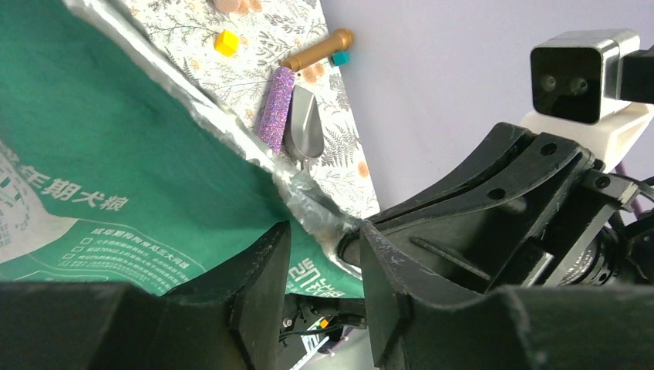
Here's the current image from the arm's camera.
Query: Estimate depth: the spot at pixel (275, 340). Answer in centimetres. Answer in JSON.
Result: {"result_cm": 11.7}
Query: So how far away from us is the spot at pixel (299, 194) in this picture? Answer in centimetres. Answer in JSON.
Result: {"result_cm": 13.0}
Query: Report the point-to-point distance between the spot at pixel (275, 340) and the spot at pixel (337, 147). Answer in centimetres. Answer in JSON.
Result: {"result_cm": 61.3}
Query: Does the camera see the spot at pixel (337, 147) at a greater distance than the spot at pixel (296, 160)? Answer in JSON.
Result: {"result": true}
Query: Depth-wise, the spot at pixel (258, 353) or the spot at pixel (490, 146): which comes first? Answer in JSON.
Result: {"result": "spot at pixel (258, 353)"}
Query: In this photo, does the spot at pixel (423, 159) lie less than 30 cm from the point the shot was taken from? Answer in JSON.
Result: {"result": false}
